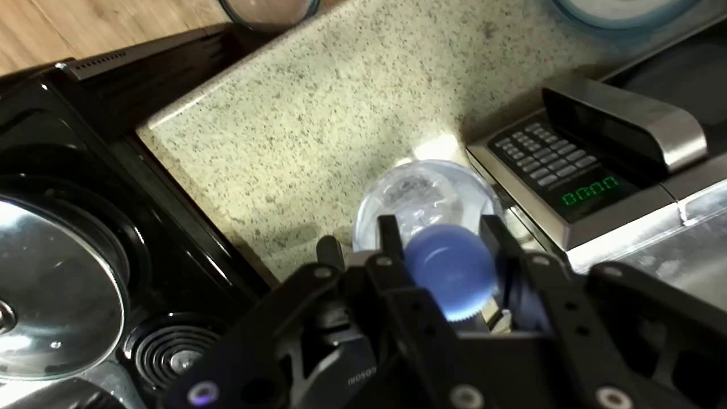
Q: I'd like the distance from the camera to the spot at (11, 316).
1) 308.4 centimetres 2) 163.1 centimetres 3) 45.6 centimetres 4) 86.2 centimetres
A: 3
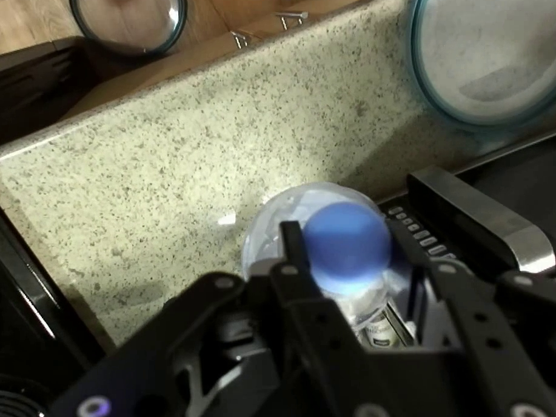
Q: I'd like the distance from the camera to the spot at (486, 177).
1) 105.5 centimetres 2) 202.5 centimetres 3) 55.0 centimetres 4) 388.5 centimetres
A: 3
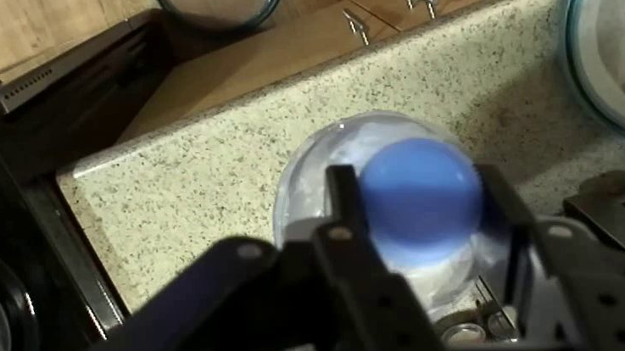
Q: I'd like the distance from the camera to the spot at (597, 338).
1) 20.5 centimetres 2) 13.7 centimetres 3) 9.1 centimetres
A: 3
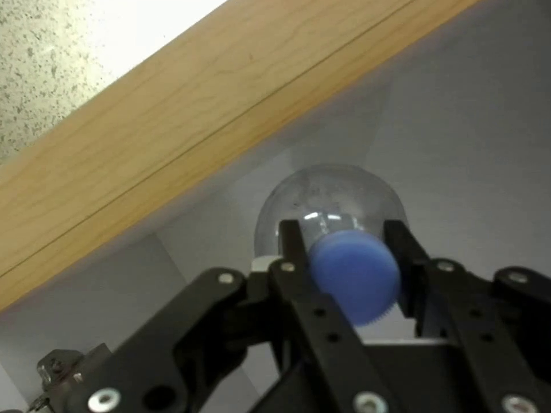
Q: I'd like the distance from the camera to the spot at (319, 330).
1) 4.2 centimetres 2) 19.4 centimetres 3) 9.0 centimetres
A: 3
